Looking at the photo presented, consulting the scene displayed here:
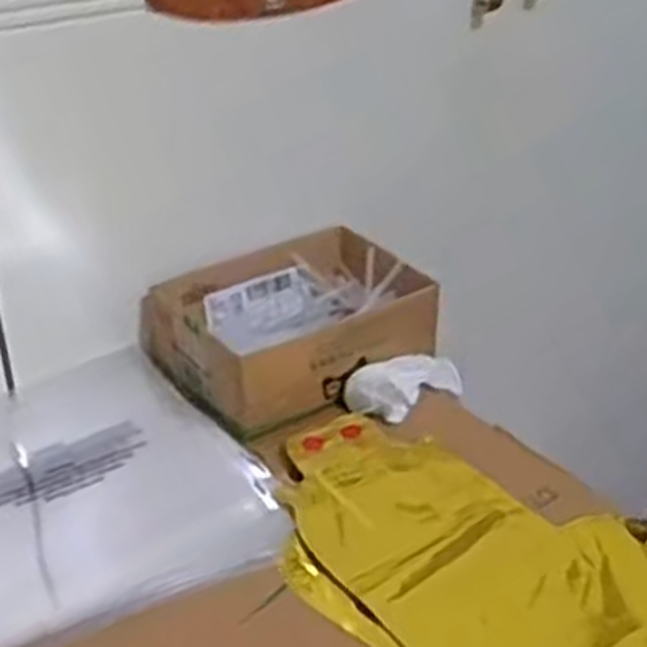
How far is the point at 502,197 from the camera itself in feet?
4.977

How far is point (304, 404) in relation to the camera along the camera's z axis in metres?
0.743

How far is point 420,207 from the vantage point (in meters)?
1.578

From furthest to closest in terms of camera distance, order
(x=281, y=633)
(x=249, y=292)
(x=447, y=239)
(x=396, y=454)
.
1. (x=447, y=239)
2. (x=249, y=292)
3. (x=396, y=454)
4. (x=281, y=633)

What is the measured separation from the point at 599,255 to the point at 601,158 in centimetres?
15.4

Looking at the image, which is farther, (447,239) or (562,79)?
(447,239)

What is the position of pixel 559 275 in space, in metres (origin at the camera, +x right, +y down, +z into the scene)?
(0.359, -0.073, 1.534)

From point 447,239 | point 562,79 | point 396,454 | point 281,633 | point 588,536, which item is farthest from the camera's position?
point 447,239

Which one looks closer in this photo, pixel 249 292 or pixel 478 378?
pixel 249 292

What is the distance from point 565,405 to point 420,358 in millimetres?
912

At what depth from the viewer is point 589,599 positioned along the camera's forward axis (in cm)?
59.4

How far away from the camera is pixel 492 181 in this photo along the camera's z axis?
151.8cm

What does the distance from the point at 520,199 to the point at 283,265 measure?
747 millimetres

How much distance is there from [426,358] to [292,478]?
0.522 feet

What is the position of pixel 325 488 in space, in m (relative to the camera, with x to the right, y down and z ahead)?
(0.002, 0.109, 0.671)

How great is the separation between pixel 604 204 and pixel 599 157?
0.074 meters

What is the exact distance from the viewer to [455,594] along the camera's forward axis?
59.9 cm

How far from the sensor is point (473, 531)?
0.639 metres

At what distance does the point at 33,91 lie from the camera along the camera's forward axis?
669mm

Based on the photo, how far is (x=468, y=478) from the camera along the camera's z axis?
69.5cm

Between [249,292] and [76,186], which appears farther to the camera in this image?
[249,292]

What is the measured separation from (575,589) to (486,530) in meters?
0.070

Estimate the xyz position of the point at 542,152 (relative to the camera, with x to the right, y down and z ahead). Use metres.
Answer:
(0.310, -0.240, 1.436)
